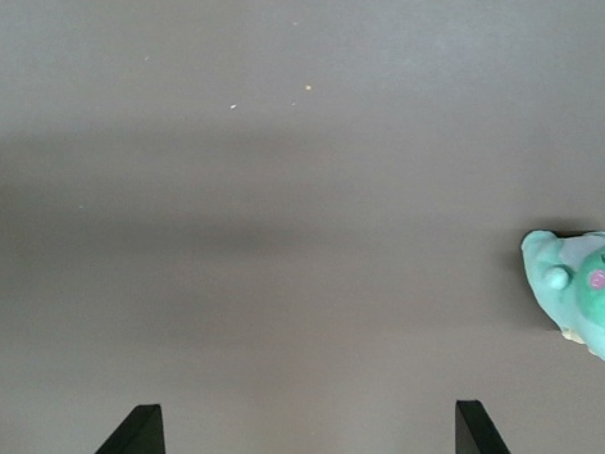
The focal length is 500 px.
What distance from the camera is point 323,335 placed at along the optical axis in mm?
596

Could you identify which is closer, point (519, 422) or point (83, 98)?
point (83, 98)

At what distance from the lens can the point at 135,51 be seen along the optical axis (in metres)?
0.518

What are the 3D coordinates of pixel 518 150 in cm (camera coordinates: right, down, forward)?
(23.2, -8.2, 51.5)

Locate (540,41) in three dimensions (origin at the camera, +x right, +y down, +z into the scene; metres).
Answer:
(0.240, -0.187, 0.481)

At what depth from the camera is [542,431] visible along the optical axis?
614mm

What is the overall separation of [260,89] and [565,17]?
315 millimetres

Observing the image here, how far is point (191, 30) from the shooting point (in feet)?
1.663

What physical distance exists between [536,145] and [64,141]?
50.6 centimetres

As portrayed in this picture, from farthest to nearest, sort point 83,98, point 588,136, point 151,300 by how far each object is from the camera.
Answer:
point 151,300 > point 83,98 > point 588,136

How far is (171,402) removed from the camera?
638mm

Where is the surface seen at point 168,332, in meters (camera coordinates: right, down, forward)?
(-0.160, 0.128, 0.611)

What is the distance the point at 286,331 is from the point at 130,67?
13.28 inches

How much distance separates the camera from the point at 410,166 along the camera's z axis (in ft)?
1.735

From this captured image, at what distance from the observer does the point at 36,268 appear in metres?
0.599

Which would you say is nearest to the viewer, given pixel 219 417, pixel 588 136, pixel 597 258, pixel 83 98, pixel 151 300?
pixel 597 258

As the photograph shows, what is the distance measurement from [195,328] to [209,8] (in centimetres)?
35.7

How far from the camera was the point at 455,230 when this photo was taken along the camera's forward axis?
1.789ft

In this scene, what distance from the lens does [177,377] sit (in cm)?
62.8

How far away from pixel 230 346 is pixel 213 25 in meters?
0.363

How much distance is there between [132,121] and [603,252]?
478mm

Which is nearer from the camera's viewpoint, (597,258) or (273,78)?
(597,258)

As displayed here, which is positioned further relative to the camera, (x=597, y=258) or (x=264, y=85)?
(x=264, y=85)
